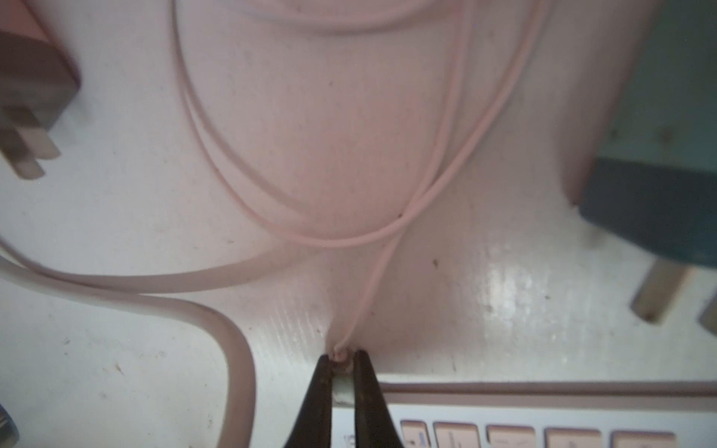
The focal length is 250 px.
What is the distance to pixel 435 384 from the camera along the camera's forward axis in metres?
0.090

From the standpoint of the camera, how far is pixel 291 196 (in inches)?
3.14

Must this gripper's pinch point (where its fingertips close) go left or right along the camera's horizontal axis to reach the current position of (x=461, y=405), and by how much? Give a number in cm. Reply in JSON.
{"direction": "right", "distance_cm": 4.0}

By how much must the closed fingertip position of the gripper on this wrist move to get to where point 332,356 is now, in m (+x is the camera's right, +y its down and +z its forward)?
(-0.006, -0.003, 0.002)

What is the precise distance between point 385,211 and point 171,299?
0.324 ft

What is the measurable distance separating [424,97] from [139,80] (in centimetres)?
8.7

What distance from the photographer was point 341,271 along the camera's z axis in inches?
3.32

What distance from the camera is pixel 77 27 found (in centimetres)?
7.8

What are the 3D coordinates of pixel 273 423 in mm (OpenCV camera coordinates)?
(-35, 90, 120)

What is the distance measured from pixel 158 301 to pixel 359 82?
117mm

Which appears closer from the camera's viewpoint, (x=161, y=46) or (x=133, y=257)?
(x=161, y=46)

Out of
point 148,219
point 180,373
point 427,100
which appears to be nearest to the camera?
point 427,100

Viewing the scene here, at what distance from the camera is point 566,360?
0.076 meters

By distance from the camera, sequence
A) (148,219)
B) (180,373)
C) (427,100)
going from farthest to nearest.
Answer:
(180,373), (148,219), (427,100)

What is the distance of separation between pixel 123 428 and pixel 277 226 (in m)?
0.183

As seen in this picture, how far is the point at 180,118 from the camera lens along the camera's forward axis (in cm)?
8.0

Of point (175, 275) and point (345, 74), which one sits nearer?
point (345, 74)

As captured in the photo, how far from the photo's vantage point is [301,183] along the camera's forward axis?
0.077 meters

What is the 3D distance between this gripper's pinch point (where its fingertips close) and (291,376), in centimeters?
2.8

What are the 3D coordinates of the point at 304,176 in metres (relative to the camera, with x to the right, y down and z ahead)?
(-0.013, -0.014, 0.076)

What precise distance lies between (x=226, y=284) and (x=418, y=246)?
0.243 ft

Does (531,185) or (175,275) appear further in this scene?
(175,275)

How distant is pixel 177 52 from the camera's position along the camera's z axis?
7.3 centimetres

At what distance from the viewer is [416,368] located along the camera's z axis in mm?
90

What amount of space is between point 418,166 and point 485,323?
0.051 meters

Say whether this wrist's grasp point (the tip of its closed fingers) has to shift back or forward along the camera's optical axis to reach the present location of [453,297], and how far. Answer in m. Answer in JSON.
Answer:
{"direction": "back", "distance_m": 0.017}

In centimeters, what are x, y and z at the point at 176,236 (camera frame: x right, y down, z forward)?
(-6.5, 0.5, 9.6)
